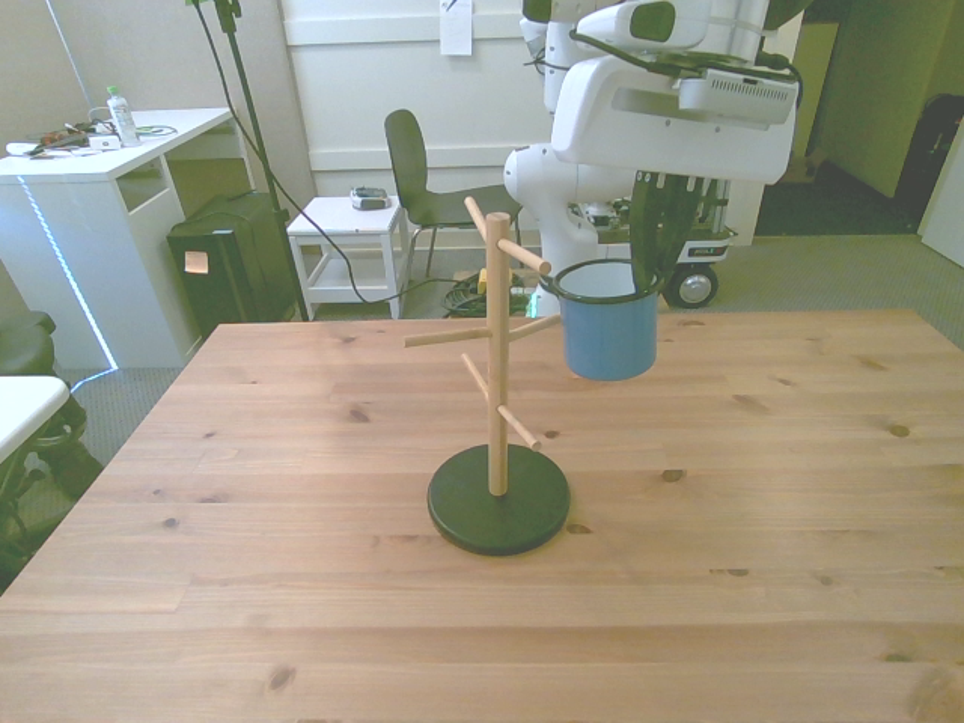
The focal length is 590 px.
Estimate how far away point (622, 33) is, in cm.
39.3
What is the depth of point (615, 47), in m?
0.402
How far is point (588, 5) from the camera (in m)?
0.818
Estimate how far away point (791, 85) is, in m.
0.458
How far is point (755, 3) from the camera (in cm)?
40.0
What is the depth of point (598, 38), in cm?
40.7
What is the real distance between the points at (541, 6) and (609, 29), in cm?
50.4
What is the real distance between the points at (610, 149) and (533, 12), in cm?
52.4
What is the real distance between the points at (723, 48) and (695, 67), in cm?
2.1
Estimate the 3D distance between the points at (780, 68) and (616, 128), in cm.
15.4
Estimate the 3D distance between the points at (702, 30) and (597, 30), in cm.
7.0
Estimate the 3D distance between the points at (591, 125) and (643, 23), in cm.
7.0
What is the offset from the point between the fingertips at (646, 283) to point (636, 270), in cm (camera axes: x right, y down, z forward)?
-1.0, -1.1, -0.5
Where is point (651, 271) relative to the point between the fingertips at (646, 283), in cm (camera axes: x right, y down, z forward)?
-0.1, -0.8, -1.6
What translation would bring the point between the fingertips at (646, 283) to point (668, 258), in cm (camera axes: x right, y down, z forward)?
1.3, -1.9, -1.7
